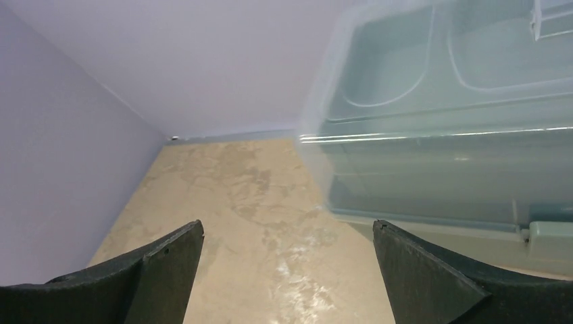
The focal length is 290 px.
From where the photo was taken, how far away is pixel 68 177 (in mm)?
676

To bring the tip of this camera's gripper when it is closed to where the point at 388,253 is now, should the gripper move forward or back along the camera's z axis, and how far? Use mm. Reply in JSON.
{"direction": "back", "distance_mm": 26}

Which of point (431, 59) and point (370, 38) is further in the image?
point (370, 38)

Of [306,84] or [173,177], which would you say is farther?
[173,177]

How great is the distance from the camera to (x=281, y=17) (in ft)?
1.273

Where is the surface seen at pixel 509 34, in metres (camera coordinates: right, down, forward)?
(0.142, -0.086, 0.189)

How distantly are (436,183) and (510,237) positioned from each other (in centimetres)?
6.5

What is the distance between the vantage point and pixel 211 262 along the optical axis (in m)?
0.491

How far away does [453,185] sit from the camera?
0.217 m

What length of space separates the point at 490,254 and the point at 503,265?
0.119ft

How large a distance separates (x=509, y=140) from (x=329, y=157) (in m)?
0.122

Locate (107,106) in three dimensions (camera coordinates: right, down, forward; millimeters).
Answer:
(-474, -153, 745)

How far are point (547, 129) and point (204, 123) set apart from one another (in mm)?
665

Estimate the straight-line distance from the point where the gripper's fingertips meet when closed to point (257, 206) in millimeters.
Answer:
371

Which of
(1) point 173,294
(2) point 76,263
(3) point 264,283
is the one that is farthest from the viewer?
(2) point 76,263

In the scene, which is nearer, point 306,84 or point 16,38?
point 306,84

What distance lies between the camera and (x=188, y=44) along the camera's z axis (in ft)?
1.634

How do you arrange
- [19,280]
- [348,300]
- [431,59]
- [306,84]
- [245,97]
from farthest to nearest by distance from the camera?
[19,280] > [245,97] > [306,84] > [348,300] > [431,59]

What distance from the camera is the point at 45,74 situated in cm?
64.6

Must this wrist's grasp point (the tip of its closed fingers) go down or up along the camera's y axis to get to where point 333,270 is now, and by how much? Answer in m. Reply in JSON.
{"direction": "down", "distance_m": 0.109}

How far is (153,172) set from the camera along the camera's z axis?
775mm

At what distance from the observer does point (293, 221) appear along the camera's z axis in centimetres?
45.5

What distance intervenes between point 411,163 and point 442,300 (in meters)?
0.147

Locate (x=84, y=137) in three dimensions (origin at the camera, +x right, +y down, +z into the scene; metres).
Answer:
(-0.504, -0.069, 0.703)

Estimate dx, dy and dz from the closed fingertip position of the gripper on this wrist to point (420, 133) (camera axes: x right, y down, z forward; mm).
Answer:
(85, -47, 41)

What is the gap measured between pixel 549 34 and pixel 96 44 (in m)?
0.713

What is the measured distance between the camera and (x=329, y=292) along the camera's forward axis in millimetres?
364
